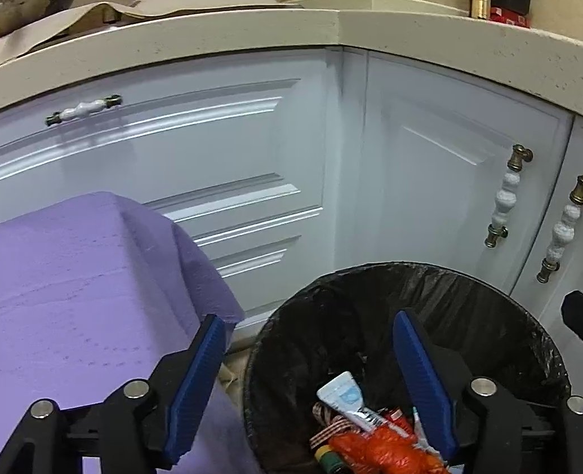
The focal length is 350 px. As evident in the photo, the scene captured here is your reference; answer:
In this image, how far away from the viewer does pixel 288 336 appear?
12.08 inches

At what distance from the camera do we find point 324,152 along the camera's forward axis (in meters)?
0.621

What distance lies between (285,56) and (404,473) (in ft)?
1.833

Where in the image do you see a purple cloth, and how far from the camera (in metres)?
[21, 306], 0.196 metres

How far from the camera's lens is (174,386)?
3.17 inches

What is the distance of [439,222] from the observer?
43.6cm

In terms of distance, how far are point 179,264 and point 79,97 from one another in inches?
10.97

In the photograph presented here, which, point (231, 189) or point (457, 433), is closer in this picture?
point (457, 433)

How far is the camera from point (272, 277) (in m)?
0.736

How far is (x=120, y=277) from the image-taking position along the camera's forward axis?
23.1 centimetres

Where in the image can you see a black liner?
(416, 300)

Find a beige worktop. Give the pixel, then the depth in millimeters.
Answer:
(472, 35), 266 millimeters

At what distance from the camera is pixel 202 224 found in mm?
600

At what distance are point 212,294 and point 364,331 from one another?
9.75 inches

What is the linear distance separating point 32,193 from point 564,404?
607mm

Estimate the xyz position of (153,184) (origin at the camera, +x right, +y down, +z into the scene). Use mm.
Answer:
(-220, -83, 517)

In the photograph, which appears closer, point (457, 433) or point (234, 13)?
point (457, 433)

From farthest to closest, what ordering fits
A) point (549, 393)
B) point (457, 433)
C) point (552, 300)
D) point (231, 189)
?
point (231, 189) → point (552, 300) → point (549, 393) → point (457, 433)

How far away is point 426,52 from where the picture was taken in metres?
0.337

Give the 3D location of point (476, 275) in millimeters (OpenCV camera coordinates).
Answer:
(231, 49, 387)

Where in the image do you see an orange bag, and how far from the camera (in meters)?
[388, 459], 0.258 meters
